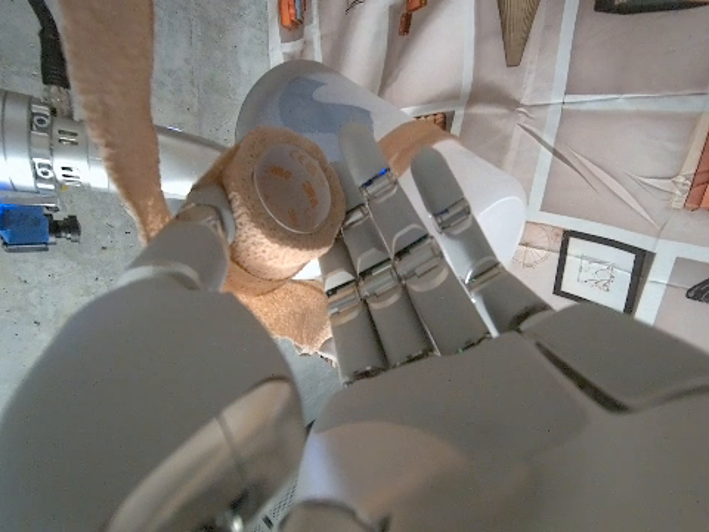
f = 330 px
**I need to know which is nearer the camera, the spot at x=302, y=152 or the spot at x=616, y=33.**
the spot at x=302, y=152

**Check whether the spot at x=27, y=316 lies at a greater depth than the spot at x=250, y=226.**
yes

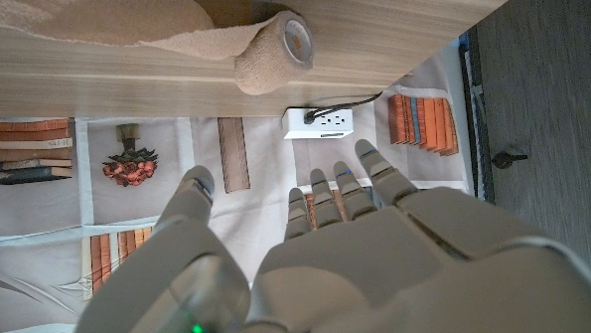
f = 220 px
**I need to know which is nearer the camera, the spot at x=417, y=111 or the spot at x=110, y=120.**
the spot at x=110, y=120

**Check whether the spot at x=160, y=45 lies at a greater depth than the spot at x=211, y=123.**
no

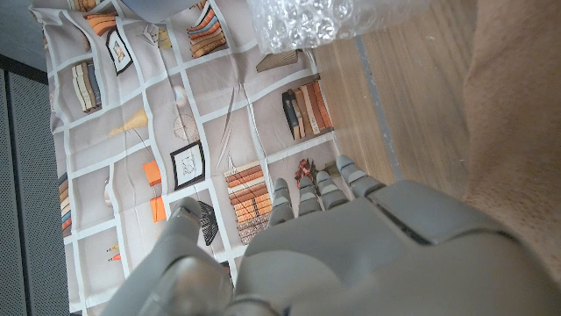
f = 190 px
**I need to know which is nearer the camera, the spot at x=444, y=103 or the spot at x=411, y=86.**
the spot at x=444, y=103

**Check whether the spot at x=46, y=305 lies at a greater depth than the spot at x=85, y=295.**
yes

